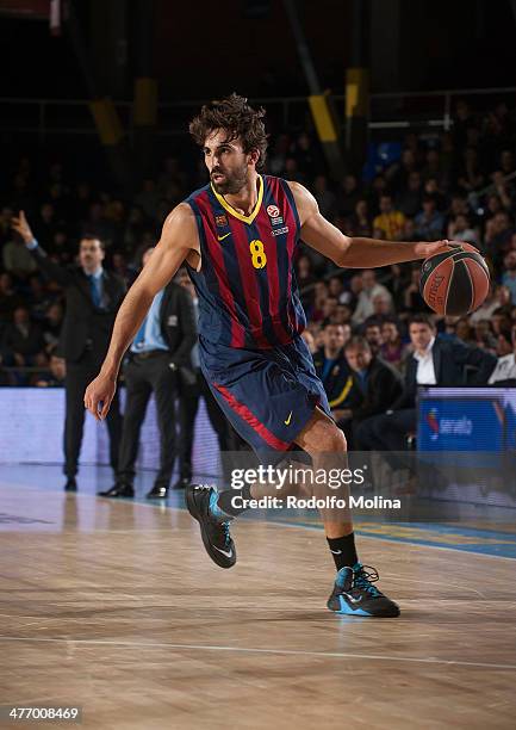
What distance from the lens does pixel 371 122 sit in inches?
815

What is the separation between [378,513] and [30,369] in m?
6.39

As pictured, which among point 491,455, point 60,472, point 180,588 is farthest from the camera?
point 60,472

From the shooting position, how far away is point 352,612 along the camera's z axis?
17.4 feet

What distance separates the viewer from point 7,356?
1677 centimetres

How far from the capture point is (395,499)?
9969mm

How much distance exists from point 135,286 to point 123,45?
62.1 feet

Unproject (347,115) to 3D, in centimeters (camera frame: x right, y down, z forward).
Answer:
(137, -383, 2006)

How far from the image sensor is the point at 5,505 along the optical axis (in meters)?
9.95

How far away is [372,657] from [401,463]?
237 inches

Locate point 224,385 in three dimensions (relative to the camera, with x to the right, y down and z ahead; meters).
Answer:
(-0.14, 0.09, 5.52)

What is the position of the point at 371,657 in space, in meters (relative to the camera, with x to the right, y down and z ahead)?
(0.38, 0.98, 4.39)

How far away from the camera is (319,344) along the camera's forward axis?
1215cm

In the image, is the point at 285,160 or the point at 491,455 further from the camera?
the point at 285,160

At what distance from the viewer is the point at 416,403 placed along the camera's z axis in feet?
34.4

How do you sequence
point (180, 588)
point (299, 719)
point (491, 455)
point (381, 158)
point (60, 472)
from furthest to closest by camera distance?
point (381, 158), point (60, 472), point (491, 455), point (180, 588), point (299, 719)

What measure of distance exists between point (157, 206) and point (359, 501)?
11000 millimetres

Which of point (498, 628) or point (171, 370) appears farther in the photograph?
point (171, 370)

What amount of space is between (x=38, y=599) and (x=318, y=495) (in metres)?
1.31

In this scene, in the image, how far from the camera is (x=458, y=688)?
155 inches

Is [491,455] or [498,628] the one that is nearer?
[498,628]

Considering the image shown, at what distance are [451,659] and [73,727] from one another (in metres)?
1.50

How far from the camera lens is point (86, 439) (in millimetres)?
14375
